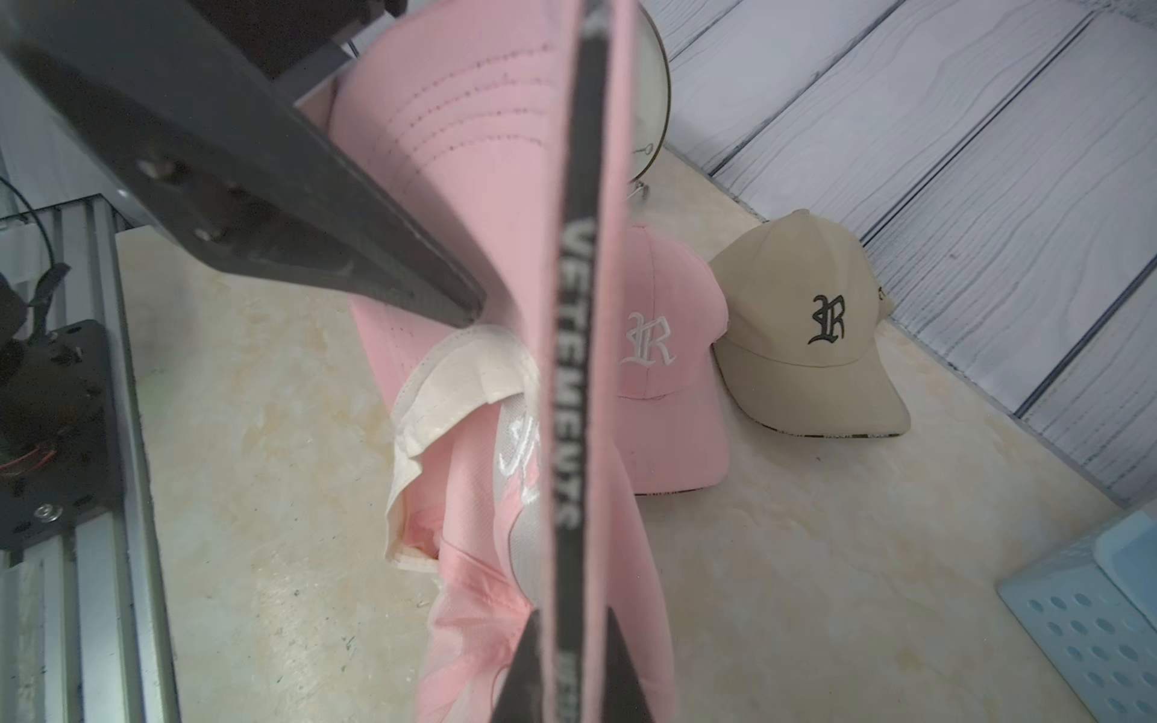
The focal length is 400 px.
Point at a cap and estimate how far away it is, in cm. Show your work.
Pixel: (805, 378)
Opposite edges: (787, 216), (819, 436)
Apparent span = √((819 − 787)² + (436 − 216)²) = 222 px
True span ≈ 19.2 cm
Depth = focal length × true span / apparent span = 400 × 19.2 / 222 = 34.6 cm
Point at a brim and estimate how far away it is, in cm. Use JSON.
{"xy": [845, 400], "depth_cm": 35.1}
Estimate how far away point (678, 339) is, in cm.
32.0
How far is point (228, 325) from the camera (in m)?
0.399
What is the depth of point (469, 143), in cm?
9.4
